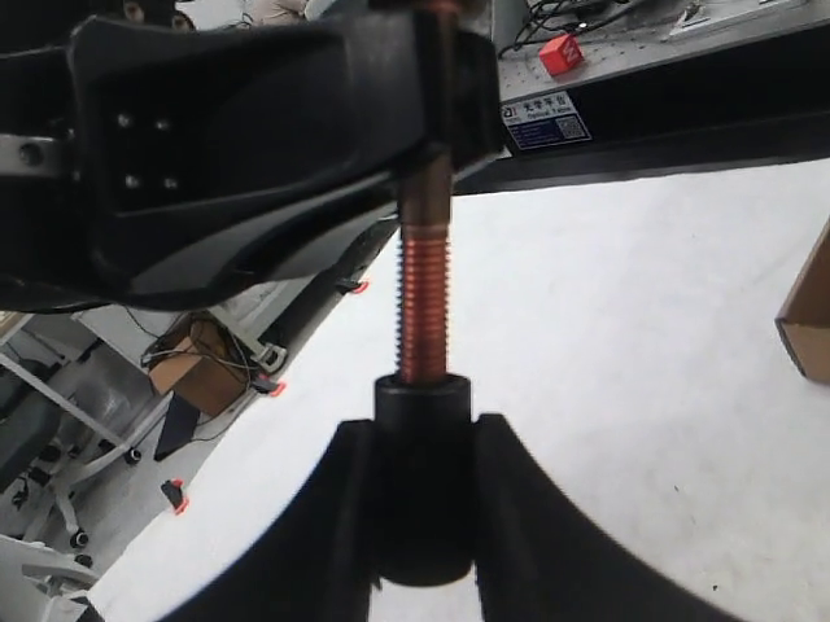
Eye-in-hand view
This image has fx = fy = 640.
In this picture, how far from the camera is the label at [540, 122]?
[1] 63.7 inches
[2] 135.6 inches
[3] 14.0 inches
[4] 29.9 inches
[4]
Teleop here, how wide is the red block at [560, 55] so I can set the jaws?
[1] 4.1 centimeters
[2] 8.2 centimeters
[1]
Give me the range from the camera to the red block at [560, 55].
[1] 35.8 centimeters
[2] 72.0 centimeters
[2]
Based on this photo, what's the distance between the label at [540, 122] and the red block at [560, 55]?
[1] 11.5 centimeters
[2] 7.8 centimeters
[2]
